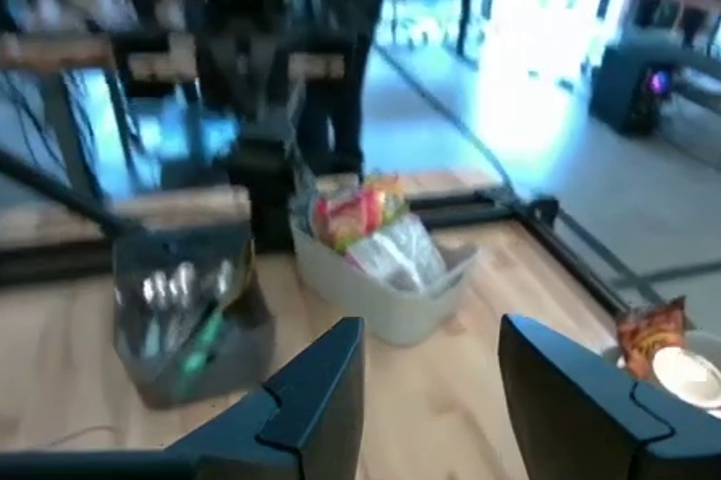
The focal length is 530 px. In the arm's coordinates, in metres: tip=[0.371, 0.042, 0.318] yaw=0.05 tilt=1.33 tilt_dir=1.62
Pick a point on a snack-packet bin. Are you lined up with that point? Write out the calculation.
Snack-packet bin: at (401, 314)
Where the gripper would land, going straight down: below the picture
Gap right in the picture ~ 0.003 m
Gap up in the picture ~ 0.332 m
Picture right, in the arm's axes = (cos(yaw), sin(yaw)) = (cos(0.05), sin(0.05)) = (0.999, 0.050)
Picture up, in the arm's axes = (-sin(yaw), cos(yaw)) = (-0.050, 0.999)
Move = gap right * picture right + gap up * picture up = 0.003 * (0.999, 0.050) + 0.332 * (-0.050, 0.999) = (-0.014, 0.332) m
Target = tip + move = (0.371, 0.042) + (-0.014, 0.332) = (0.357, 0.374) m
Distance to move = sqrt((-0.014)**2 + 0.332**2) = 0.332 m
Lined up (within 0.02 m)? 0.332 >= 0.02, so no
